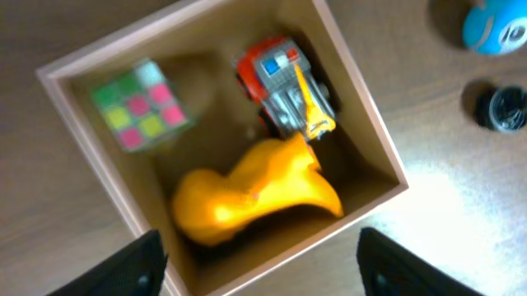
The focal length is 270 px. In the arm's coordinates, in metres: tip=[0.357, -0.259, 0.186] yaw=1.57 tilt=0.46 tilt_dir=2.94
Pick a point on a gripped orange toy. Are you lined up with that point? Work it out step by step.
Gripped orange toy: pixel (275, 181)
Going straight down, the gripper lands at: (248, 190)
Gap right in the picture ≈ 0.020 m
Gap up in the picture ≈ 0.008 m
Picture right, in the arm's axes = (cos(yaw), sin(yaw)) = (cos(1.57), sin(1.57)) = (0.001, 1.000)
Picture up, in the arm's axes = (-sin(yaw), cos(yaw)) = (-1.000, 0.001)
Move = gap right × picture right + gap up × picture up = 0.020 × (0.001, 1.000) + 0.008 × (-1.000, 0.001) = (-0.008, 0.020) m
Goal = tip + move = (0.357, -0.259) + (-0.008, 0.020) = (0.349, -0.239) m
Length of the move = √((-0.008)² + 0.020²) = 0.022 m
Lined up (within 0.02 m)? 0.022 ≥ 0.02, so no
